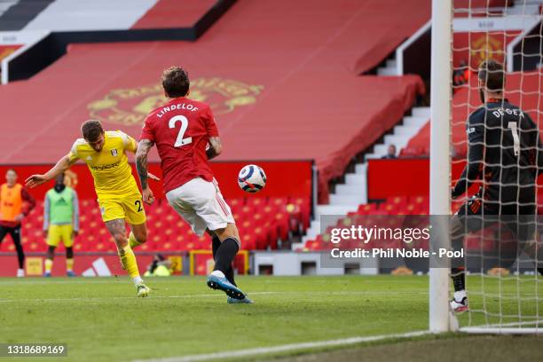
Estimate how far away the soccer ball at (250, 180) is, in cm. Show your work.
Opposite edges: (237, 178), (266, 178)
Physical span ≈ 26.1 cm
Span in the image = 266 − 237 = 29 px
Focal length ≈ 2140 px
Distance from the camera = focal length × physical span ÷ span in the image = 2140 × 26.1 ÷ 29 = 1926.0 cm
